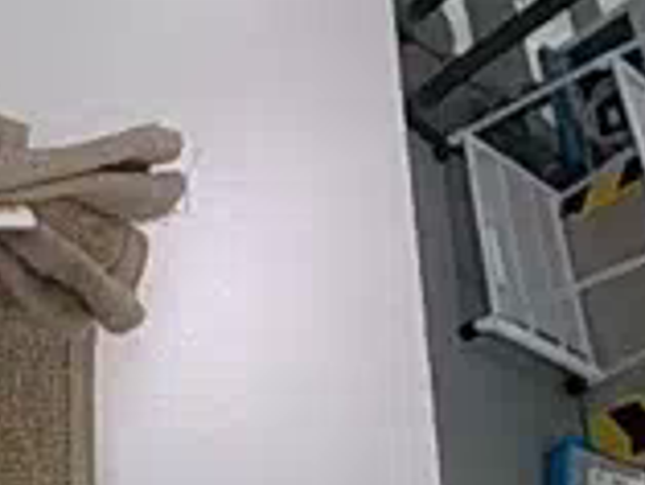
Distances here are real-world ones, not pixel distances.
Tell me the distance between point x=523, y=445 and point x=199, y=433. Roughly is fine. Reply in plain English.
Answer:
From point x=523, y=445 to point x=199, y=433 it is 174 centimeters.
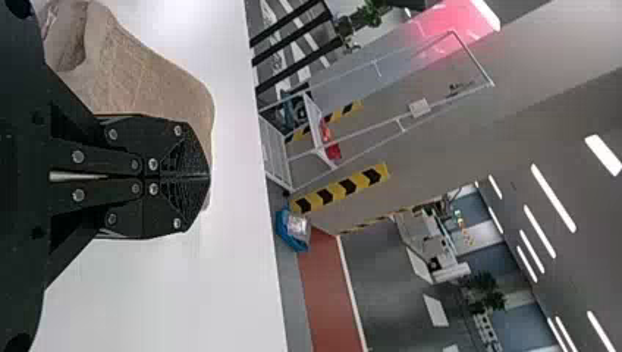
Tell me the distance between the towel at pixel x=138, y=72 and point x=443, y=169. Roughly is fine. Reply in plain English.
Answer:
From the towel at pixel x=138, y=72 to point x=443, y=169 it is 228 centimeters.
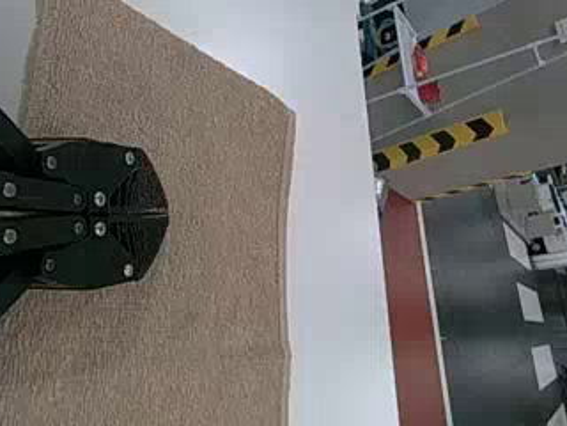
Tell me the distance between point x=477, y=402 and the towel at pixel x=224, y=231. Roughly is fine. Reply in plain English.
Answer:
From point x=477, y=402 to the towel at pixel x=224, y=231 it is 371 centimeters.
